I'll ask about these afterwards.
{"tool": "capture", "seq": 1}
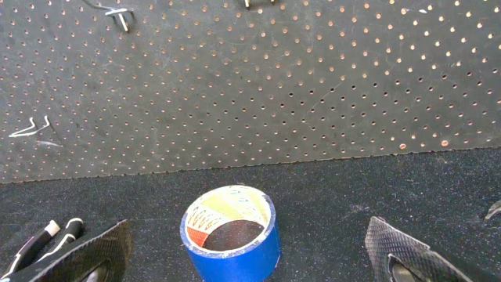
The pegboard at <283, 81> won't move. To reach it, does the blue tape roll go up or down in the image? up
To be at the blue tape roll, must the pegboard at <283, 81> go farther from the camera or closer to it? closer
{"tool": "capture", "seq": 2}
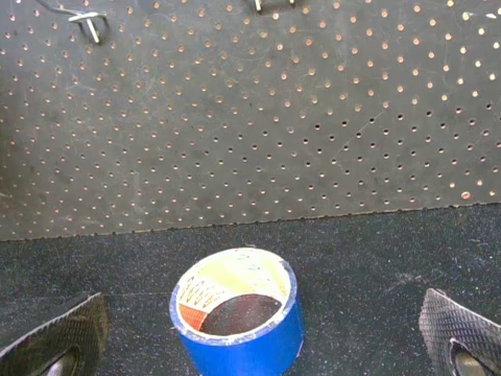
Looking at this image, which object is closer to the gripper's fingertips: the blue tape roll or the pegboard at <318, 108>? the blue tape roll
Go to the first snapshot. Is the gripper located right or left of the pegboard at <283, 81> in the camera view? left
